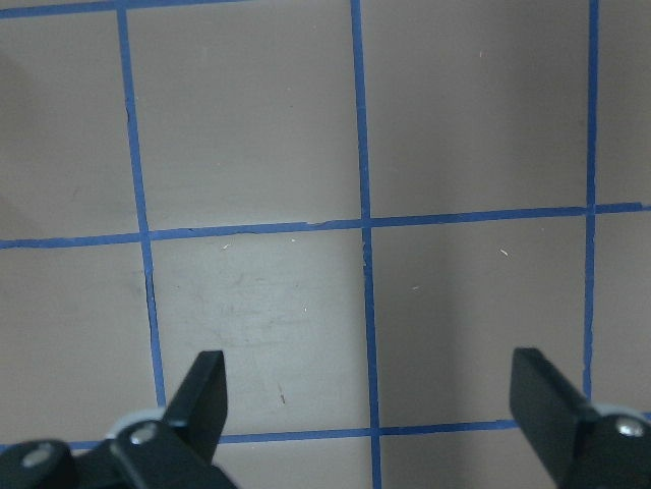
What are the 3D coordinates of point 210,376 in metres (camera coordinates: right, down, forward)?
(-0.033, 0.035, 0.126)

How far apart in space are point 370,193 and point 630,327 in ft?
1.049

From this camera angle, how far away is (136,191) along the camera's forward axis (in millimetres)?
508

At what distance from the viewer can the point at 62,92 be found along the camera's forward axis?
0.496 metres

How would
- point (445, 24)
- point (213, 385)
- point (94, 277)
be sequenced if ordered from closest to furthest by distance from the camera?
1. point (213, 385)
2. point (445, 24)
3. point (94, 277)

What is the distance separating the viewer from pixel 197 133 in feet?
1.642

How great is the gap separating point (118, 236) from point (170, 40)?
214mm

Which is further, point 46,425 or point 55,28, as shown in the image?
point 46,425

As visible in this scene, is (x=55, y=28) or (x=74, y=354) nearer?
(x=55, y=28)

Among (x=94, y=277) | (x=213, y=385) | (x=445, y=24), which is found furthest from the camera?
(x=94, y=277)

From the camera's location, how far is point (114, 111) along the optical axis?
0.498 m

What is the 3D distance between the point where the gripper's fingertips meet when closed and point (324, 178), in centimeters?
36.3

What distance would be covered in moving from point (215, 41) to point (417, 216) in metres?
0.278

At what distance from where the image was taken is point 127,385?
53.3 cm

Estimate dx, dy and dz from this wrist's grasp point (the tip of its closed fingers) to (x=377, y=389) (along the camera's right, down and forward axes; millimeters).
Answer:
(38, 125, 372)

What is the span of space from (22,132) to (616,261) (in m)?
0.649

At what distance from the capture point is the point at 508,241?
510 millimetres

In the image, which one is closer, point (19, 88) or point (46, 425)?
point (19, 88)

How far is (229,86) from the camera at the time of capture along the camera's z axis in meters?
0.495

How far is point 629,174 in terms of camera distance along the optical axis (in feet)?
1.642

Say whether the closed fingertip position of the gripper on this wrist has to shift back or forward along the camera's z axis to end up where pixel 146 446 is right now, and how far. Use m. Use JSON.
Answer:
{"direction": "back", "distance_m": 0.065}

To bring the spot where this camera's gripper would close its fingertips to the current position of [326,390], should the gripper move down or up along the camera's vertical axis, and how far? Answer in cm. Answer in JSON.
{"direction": "down", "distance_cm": 12.6}

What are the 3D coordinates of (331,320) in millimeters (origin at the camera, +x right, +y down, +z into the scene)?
(-3, 85, 523)

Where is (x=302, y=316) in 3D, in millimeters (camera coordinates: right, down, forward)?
(-34, 80, 523)

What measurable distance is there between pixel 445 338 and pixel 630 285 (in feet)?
0.681

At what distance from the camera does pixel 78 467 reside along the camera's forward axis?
96mm

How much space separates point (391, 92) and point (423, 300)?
22.3 centimetres
